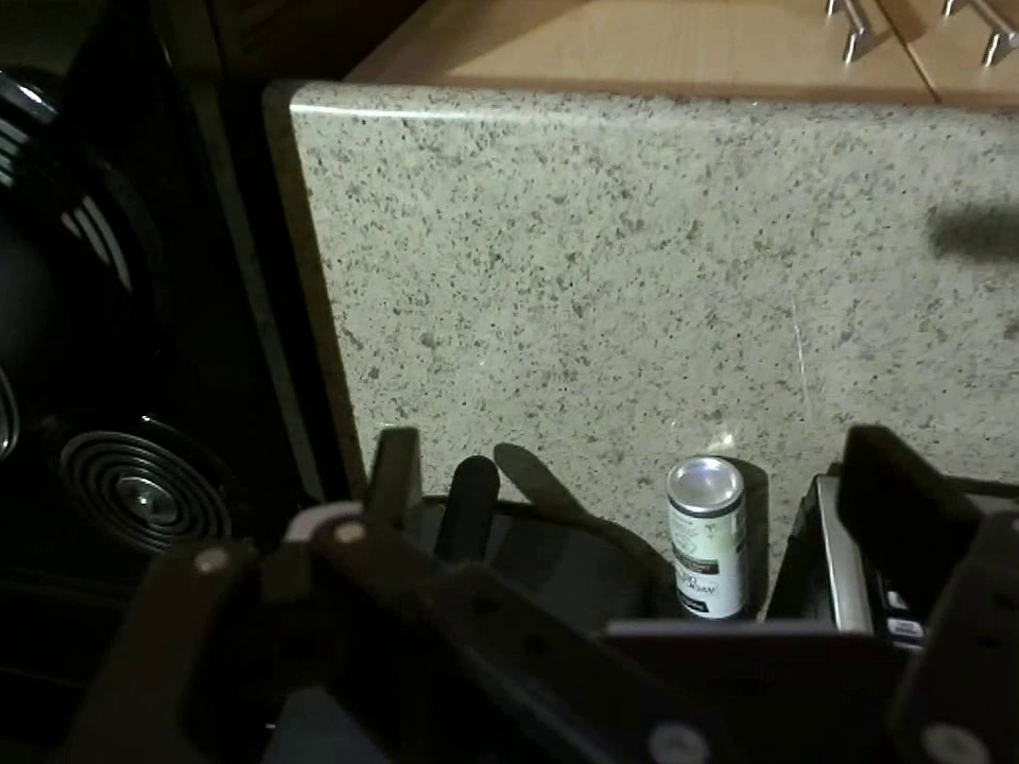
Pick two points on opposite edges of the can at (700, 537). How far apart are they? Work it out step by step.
Actual span ≈ 5.1 cm
Edges: (671, 540), (745, 534)
Span in pixels = √((745 − 671)² + (540 − 534)²) = 74 px
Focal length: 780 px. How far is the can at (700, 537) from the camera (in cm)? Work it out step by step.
Distance from the camera = focal length × actual span ÷ span in pixels = 780 × 5.1 ÷ 74 = 53.8 cm
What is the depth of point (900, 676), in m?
0.089
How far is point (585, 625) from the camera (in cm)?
54.6
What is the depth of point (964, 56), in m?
0.577
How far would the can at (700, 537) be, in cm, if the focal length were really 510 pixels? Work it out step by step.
Distance from the camera = focal length × actual span ÷ span in pixels = 510 × 5.1 ÷ 74 = 35.1 cm
